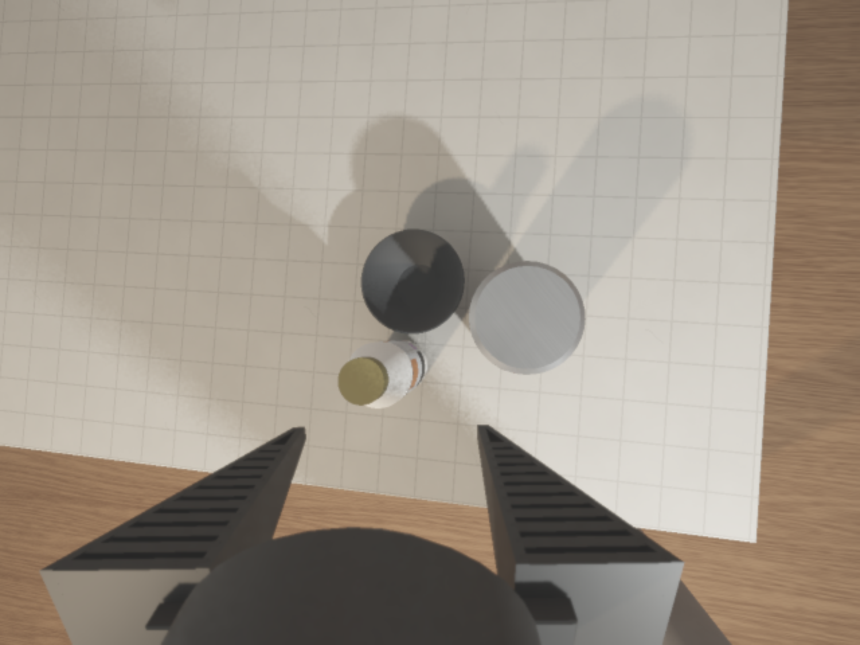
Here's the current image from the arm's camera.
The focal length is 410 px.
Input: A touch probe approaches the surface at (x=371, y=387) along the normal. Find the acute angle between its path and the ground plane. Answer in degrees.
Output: 90
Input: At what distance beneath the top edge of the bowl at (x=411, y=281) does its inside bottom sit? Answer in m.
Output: 0.037
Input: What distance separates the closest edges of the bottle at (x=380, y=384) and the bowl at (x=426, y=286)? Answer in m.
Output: 0.007
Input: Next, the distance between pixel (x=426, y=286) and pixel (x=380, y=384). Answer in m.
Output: 0.146
